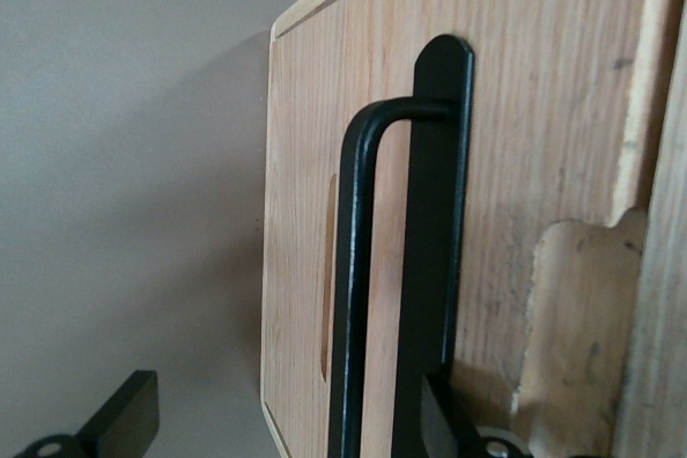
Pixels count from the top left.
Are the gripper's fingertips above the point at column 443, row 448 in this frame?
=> Yes.
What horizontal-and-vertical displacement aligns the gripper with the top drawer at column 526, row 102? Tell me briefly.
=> 6.5 centimetres right and 8.8 centimetres up, then it's aligned.
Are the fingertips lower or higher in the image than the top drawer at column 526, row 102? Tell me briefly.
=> In the image, the fingertips appear lower than the top drawer at column 526, row 102.
